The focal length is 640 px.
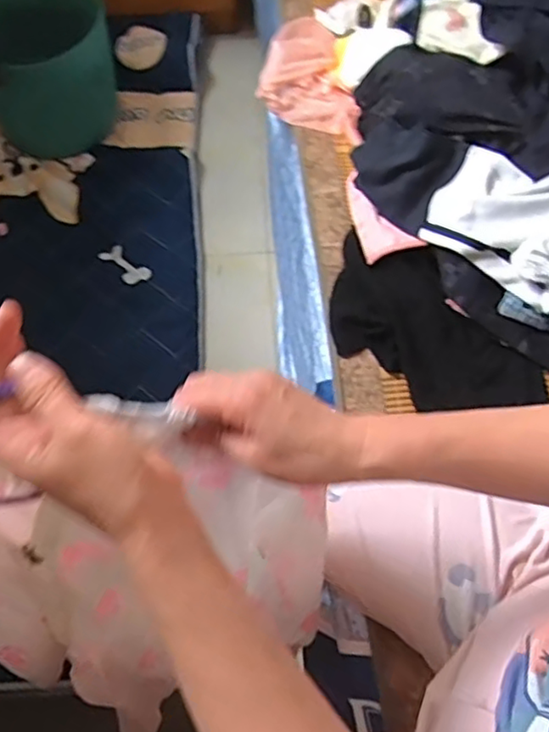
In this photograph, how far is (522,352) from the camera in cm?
70.3

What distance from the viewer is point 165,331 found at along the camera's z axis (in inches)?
49.29

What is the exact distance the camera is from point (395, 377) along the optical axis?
2.321 feet

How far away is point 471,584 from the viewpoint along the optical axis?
538 millimetres

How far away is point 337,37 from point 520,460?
76.1 cm

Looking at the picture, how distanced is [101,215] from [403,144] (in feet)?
2.62

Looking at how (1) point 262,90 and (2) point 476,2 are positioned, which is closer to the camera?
(2) point 476,2

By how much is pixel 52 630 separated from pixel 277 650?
387 millimetres

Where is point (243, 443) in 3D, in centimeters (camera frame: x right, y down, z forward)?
(-2.0, 4.6, 39.5)

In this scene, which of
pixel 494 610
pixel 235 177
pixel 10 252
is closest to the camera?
pixel 494 610

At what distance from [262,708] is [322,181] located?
67.3cm

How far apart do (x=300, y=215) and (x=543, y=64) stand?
0.33 m

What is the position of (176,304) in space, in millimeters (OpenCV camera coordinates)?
(-204, -133, 1296)

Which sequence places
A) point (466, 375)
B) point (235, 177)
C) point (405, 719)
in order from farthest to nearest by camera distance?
point (235, 177) → point (466, 375) → point (405, 719)

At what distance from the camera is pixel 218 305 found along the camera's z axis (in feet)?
4.50

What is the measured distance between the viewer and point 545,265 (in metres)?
0.65

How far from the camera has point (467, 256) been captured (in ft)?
2.31

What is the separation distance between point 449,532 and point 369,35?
0.69m

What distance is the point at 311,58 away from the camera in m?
0.90

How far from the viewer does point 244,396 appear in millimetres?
389

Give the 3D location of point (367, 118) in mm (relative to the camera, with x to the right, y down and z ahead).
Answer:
(119, -324, 809)

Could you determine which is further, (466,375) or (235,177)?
(235,177)

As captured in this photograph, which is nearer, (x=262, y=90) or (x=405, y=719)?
(x=405, y=719)
